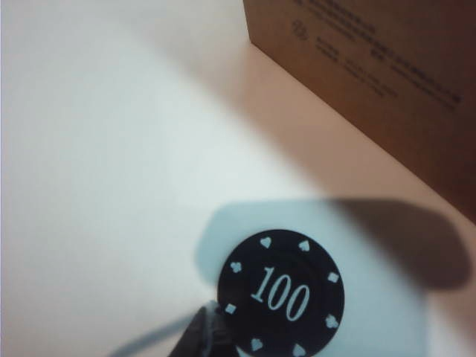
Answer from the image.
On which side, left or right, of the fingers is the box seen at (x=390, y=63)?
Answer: Right
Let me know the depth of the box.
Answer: 82 millimetres
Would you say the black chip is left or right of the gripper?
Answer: Right
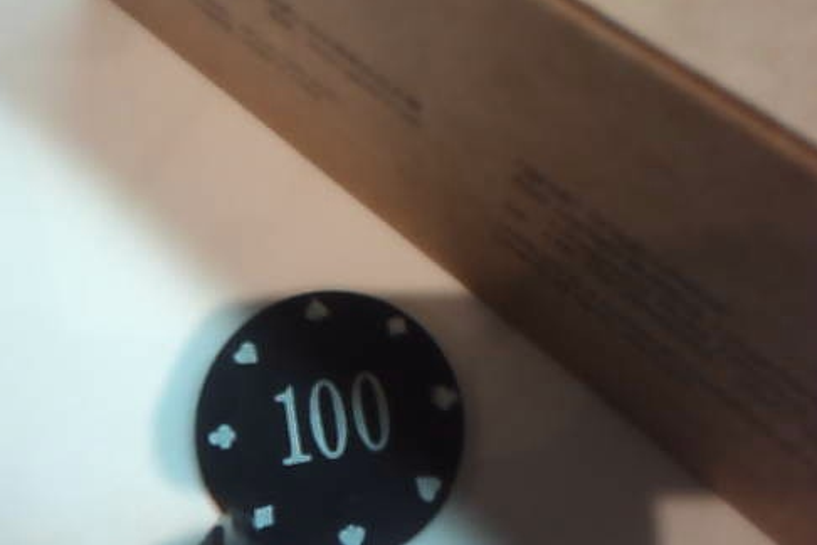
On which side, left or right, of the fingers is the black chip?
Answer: Right
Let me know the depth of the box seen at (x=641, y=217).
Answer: 67 millimetres
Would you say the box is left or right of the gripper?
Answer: Right
